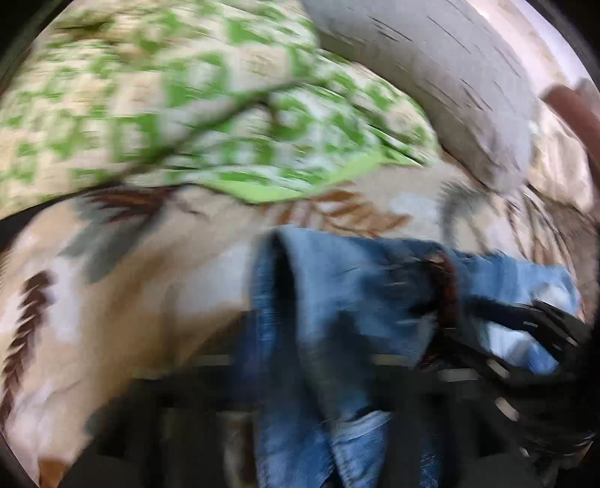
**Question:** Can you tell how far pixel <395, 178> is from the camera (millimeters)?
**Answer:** 211 millimeters.

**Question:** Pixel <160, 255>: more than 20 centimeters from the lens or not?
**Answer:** No.

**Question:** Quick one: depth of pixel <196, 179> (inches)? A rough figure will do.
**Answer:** 6 inches.

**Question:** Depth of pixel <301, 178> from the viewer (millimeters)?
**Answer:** 172 millimeters.

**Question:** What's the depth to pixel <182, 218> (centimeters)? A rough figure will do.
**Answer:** 14 centimeters.

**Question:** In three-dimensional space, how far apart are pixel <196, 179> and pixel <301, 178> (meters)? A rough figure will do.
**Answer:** 0.08 meters.

